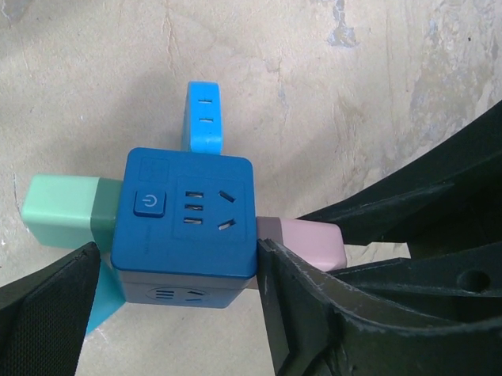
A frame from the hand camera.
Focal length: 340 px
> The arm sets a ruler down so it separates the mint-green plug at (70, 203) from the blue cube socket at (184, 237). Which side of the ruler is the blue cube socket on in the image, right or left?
right
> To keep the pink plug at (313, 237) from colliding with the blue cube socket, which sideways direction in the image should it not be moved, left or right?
left
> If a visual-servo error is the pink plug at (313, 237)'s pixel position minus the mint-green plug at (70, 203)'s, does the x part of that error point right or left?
right
